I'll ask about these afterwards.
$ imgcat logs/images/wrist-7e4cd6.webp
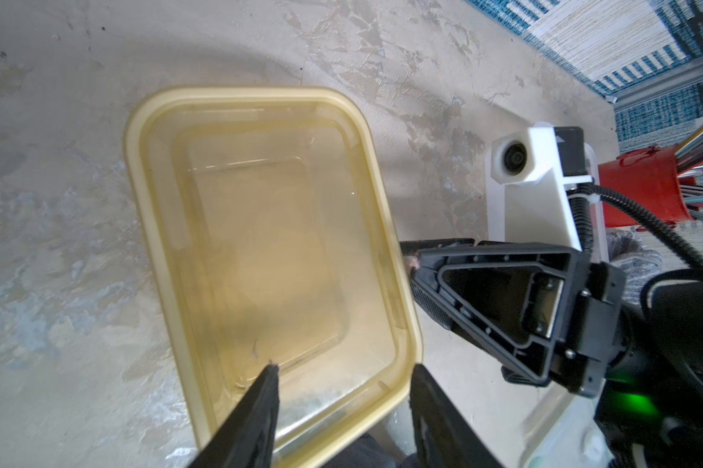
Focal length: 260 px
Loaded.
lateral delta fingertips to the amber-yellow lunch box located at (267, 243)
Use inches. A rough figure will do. 2 in to the left
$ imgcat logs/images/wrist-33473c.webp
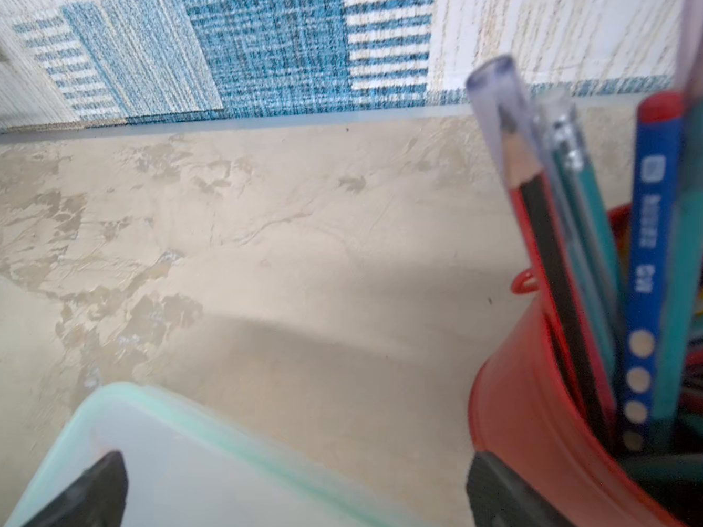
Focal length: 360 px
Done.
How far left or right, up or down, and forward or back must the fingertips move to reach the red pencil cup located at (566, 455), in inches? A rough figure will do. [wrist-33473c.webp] 3 in to the right, 0 in up, 0 in forward
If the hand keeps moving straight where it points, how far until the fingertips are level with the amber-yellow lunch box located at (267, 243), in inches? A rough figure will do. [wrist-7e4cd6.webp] 4 in
